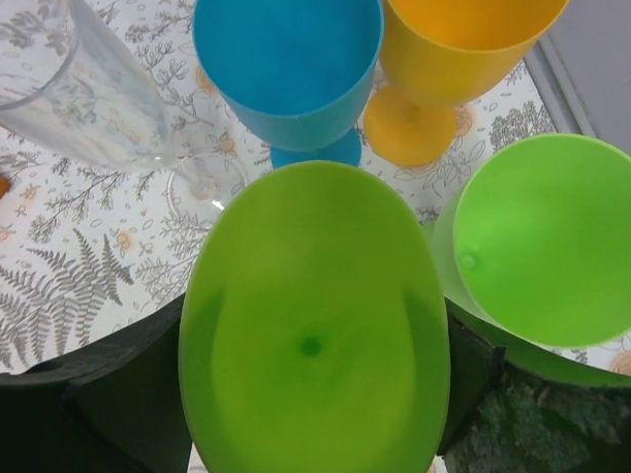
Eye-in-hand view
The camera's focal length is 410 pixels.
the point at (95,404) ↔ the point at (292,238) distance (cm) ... 6.0
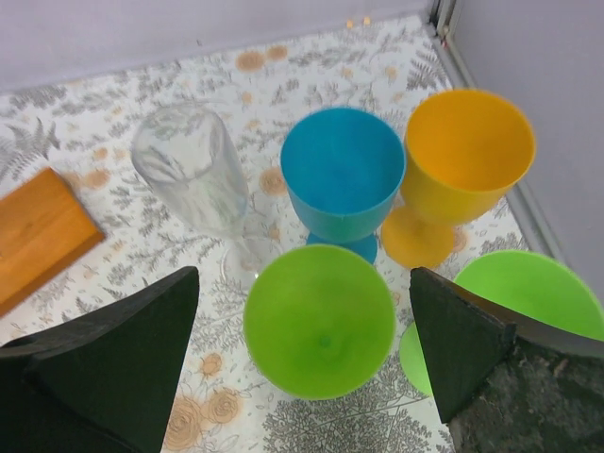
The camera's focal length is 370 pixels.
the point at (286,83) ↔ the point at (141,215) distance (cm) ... 25.4
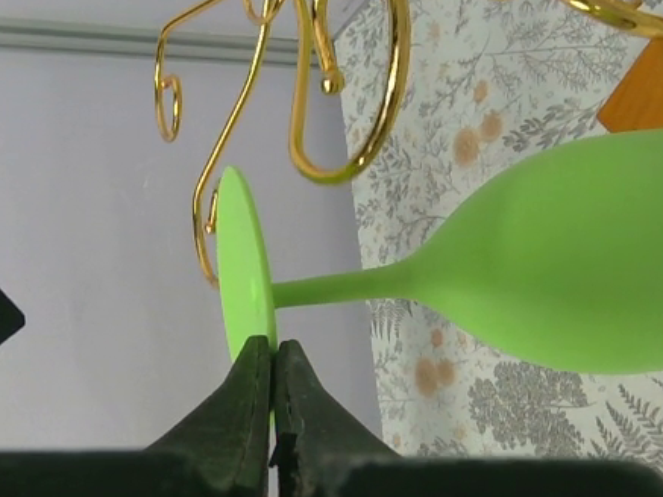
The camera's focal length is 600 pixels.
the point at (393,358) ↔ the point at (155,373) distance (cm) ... 30.7
